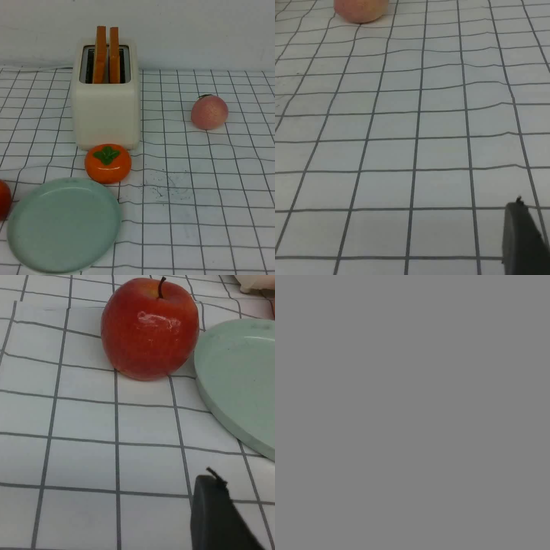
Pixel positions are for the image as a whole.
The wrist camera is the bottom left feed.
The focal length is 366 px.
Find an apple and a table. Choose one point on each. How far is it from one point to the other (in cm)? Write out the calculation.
Apple: at (150, 328), depth ≈ 26.1 cm
Table: at (50, 440), depth ≈ 24.9 cm
Gap across the image ≈ 10.5 cm
Depth gap = 26.1 − 24.9 = 1.2 cm
Straight-line distance = √(gap across the image² + depth gap²) = √(10.5² + 1.2²) = 10.6 cm
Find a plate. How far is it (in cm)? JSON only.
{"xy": [274, 391], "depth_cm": 31.5}
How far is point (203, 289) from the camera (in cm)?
44.8
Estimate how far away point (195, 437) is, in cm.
27.3
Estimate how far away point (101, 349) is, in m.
0.326
